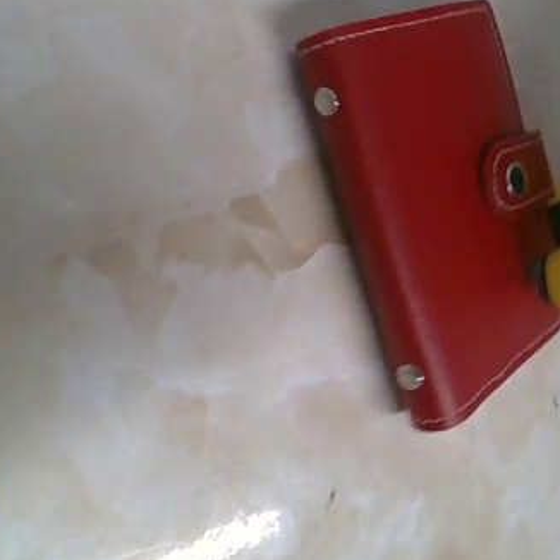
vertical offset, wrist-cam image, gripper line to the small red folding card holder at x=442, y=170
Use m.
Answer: up 0.01
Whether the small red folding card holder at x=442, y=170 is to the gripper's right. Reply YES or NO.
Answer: YES
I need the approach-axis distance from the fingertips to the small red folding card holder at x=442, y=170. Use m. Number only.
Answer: 0.10
